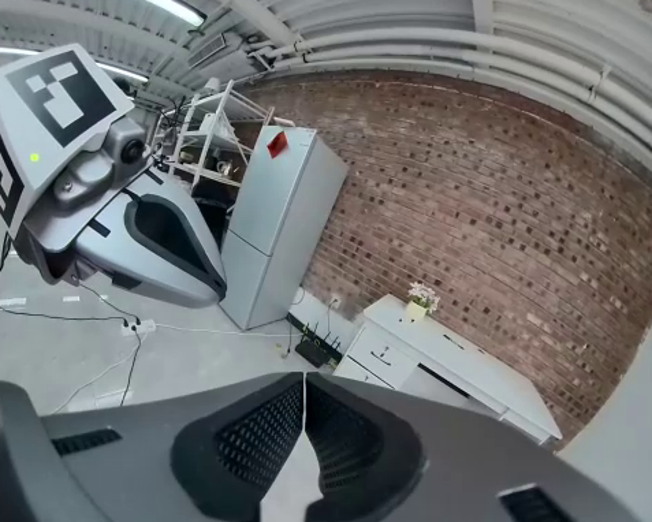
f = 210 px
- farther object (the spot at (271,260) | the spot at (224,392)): The spot at (271,260)
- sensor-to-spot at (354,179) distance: 172.3 centimetres
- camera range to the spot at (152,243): 11.2 centimetres
